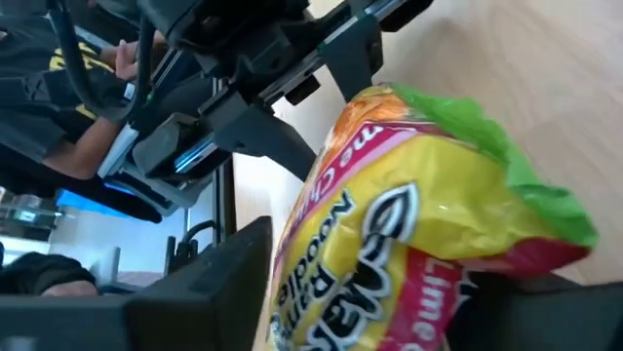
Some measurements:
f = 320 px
**Question:** Answer this for the image: pixel <596, 136> closer to the camera than pixel <288, 303>? Return a boolean.
**Answer:** false

**Question:** depth check: pixel <258, 228> beyond pixel <192, 148>? Return a boolean.
**Answer:** false

**Question:** how far is pixel <226, 208> from pixel <596, 136> in real life
(in millimeters)
**Answer:** Around 243mm, point to point.

**Question:** Where along the depth axis is pixel <570, 136>, counting from the camera (millimeters)?
**Answer:** The depth is 111mm.

**Question:** Which object has the greater depth, pixel <226, 208> or pixel <200, 141>?
**Answer:** Farther: pixel <226, 208>

**Question:** Estimate the true distance between pixel <288, 303> and pixel <570, 136>. (in millimeters)
**Answer:** Just about 113mm.

**Question:** Distance from pixel <192, 148> to pixel <200, 141> (millimeters)?
**Answer:** Looks like 7mm.

